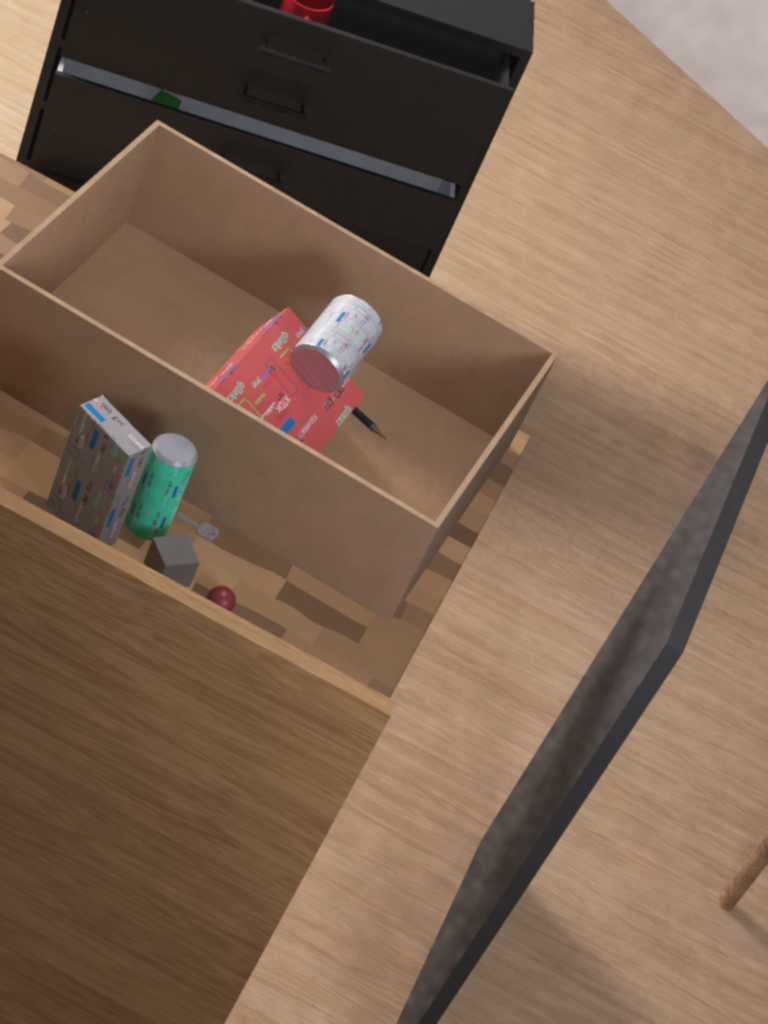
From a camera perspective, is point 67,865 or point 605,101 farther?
point 605,101

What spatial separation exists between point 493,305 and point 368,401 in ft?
5.11

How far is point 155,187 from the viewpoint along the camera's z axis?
2.99 metres

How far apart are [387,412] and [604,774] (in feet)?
3.32

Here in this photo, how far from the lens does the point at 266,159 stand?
3.93 meters

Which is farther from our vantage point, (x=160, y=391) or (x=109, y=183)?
(x=109, y=183)

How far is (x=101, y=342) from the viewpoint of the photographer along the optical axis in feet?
8.66

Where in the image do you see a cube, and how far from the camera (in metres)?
(173, 558), 2.597 metres

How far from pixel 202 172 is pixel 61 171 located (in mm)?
1176

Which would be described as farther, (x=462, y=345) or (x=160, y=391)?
(x=462, y=345)

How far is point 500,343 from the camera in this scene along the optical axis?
290.2cm

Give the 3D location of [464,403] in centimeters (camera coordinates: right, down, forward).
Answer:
(10.5, -14.2, 298.0)

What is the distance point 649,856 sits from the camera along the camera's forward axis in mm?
3631

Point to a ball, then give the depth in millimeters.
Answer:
(222, 597), 2597 millimeters

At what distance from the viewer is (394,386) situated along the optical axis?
2995 mm

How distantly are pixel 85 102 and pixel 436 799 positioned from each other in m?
1.33

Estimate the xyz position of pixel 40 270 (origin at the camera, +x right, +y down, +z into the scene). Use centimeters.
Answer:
(-42.2, -29.7, 279.8)

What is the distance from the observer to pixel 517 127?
4930 mm

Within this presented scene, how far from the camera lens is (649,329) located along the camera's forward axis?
459.0 centimetres
